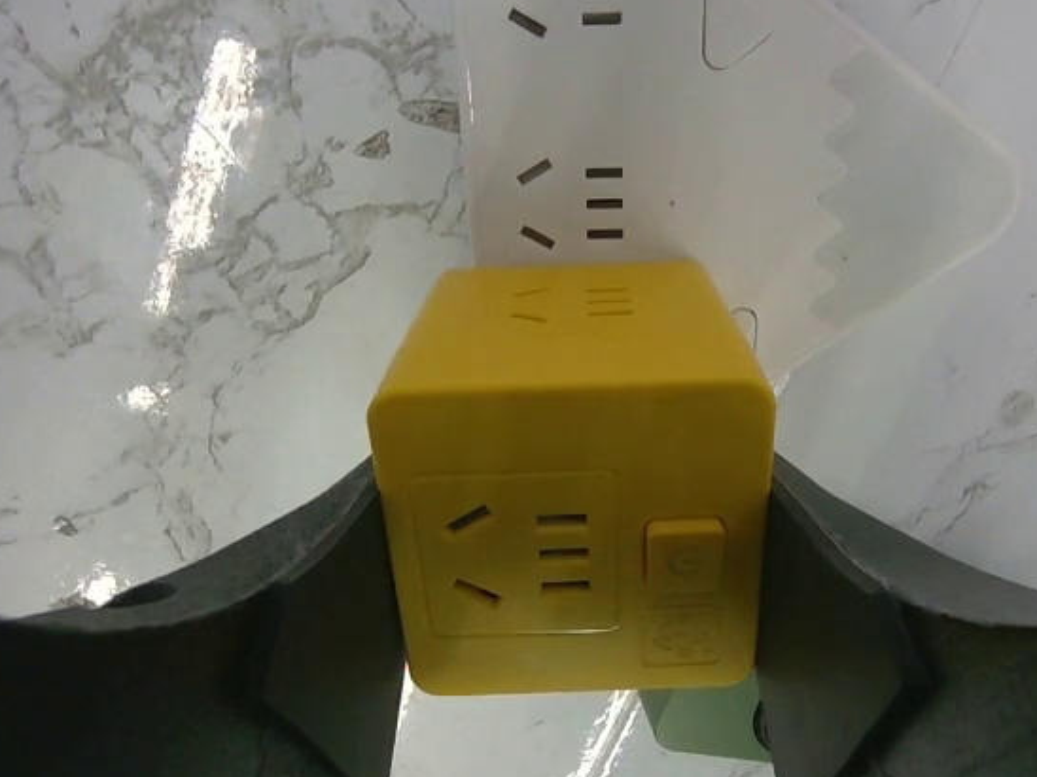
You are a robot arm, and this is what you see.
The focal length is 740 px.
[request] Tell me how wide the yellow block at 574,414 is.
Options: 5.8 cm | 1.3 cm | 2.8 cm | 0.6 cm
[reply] 5.8 cm
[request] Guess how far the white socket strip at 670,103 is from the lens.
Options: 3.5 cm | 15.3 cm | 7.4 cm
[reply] 15.3 cm
